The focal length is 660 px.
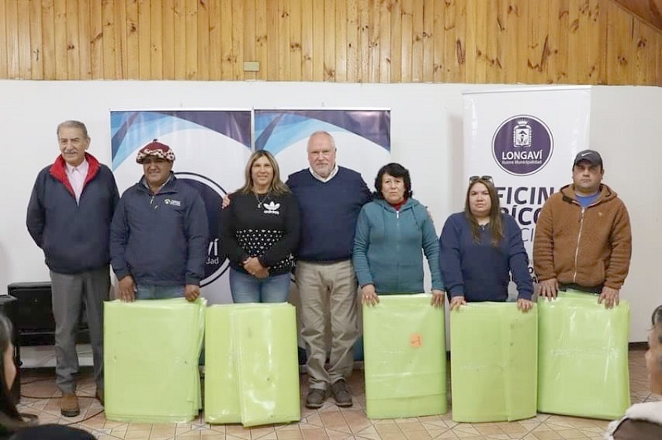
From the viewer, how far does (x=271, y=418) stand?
3.31 metres

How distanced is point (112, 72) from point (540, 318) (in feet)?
9.97

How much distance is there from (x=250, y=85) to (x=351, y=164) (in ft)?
2.80

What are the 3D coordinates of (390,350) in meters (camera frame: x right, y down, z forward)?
(0.31, 0.68, 3.43)

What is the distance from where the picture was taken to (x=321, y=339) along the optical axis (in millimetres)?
3701

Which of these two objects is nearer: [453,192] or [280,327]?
[280,327]

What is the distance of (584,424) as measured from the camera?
337 cm

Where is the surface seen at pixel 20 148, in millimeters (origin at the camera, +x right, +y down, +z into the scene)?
(-1981, -456, 4195)

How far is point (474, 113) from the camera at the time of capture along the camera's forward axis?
13.6ft

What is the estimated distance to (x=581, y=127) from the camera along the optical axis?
404 centimetres

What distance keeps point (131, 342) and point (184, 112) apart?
151cm

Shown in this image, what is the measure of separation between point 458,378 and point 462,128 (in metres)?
1.84

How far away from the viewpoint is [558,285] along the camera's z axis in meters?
3.58

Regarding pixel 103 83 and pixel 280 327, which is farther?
pixel 103 83

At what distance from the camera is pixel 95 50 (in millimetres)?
4254

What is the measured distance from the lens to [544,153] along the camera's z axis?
161 inches

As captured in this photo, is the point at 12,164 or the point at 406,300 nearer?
the point at 406,300

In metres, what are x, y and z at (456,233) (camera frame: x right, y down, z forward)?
(0.67, 0.07, 3.49)

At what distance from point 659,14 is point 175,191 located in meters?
3.48

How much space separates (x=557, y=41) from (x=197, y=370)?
3.29m

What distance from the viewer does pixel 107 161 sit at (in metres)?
4.26
